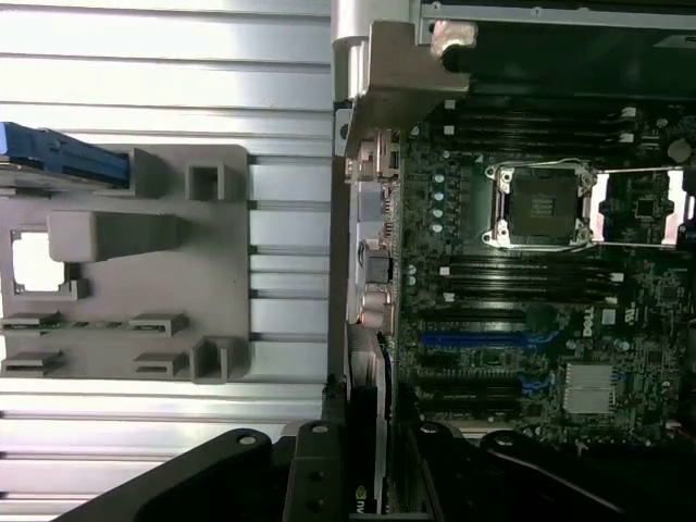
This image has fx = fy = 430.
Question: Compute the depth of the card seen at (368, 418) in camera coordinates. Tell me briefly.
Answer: It's 0.126 metres away.

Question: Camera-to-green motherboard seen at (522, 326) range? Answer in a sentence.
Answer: The camera is 0.374 metres from the green motherboard seen at (522, 326).

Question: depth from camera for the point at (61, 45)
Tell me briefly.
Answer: The camera is 0.365 metres from the point at (61, 45).

